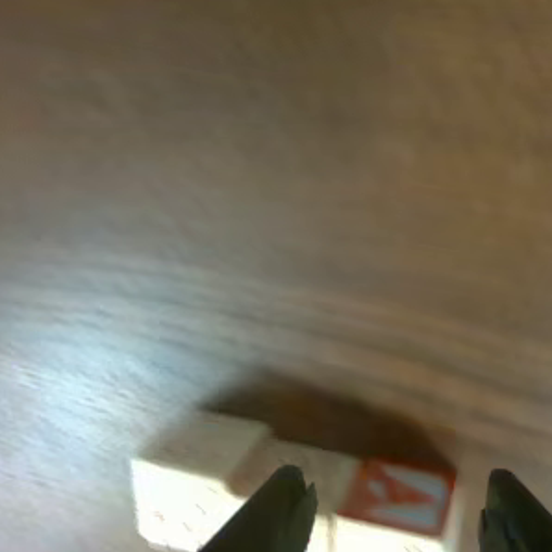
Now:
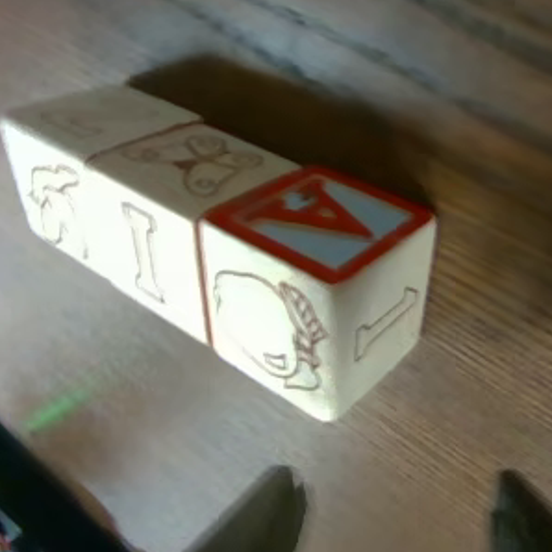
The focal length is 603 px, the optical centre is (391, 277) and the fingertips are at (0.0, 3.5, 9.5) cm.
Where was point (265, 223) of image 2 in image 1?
[379, 506]
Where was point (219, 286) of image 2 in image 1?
out of view
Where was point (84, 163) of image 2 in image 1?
[223, 483]
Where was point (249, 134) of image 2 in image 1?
[307, 435]
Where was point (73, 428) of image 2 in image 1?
out of view
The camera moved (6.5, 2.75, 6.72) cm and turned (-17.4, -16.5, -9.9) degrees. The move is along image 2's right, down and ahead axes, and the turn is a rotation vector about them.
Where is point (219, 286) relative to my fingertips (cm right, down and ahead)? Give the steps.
In image 1: out of view, so can't triangulate
Estimated depth ≈ 10.4 cm
Right of the camera = (x - centre x) × depth / focal length = (219 - 391) × 10.4 / 603 = -3.0 cm
Down from the camera = (y - centre y) × depth / focal length = (286 - 277) × 10.4 / 603 = 0.2 cm
From the fingertips = (right, down, depth) - fingertips = (-3.0, 0.2, 10.4) - (0.0, 3.5, 9.5) = (-3.0, -3.3, 0.9) cm
Between the fingers? no
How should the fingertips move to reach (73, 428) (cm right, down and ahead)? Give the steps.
In image 1: out of view, so can't triangulate
Estimated depth ≈ 29.5 cm
Right of the camera ≈ -15.7 cm
Down from the camera ≈ 7.5 cm
From the fingertips = (right, down, depth) - fingertips = (-15.7, 7.5, 29.5) - (0.0, 3.5, 9.5) = (-15.7, 4.0, 20.0) cm
Between the fingers? no
